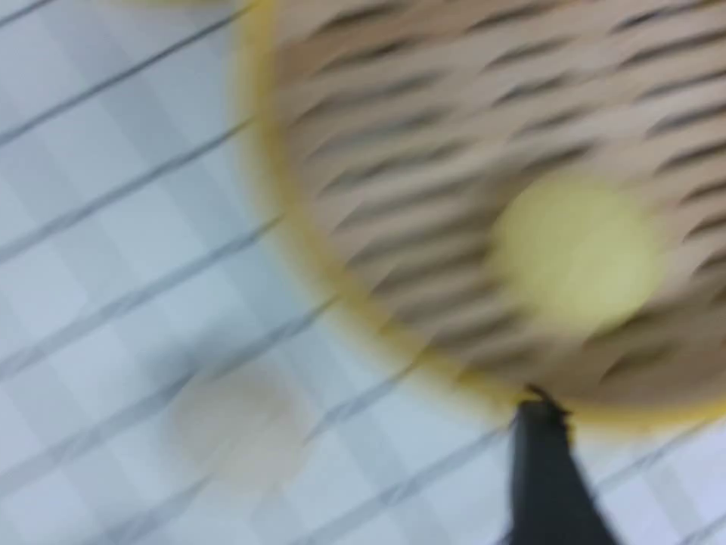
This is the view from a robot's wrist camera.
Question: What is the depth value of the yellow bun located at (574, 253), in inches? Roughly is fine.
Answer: 8 in

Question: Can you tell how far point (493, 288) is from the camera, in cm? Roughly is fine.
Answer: 23 cm

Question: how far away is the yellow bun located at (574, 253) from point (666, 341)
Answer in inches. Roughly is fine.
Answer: 2 in

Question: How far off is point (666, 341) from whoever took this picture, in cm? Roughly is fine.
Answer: 23 cm

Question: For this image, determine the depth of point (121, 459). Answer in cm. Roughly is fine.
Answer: 26 cm

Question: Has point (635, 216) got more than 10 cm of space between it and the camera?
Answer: yep

